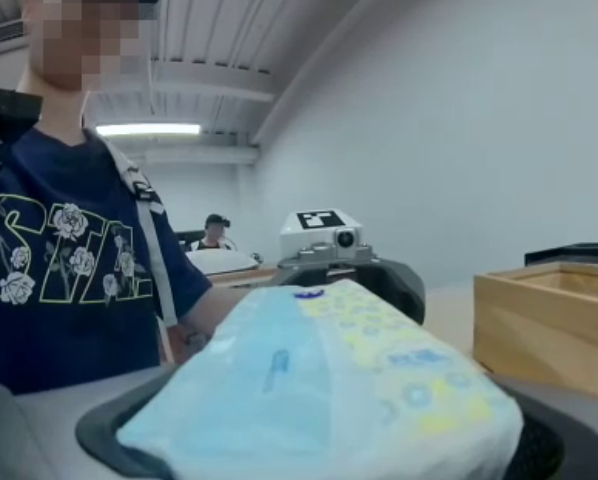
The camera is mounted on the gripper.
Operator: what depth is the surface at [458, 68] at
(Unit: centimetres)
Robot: roughly 89.2 cm
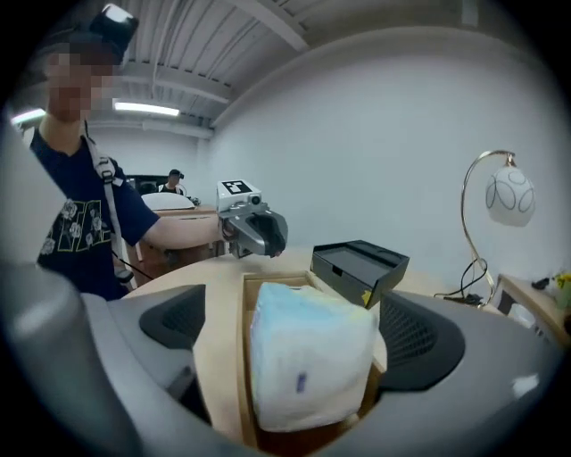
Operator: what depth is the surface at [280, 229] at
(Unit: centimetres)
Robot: roughly 25.7 cm
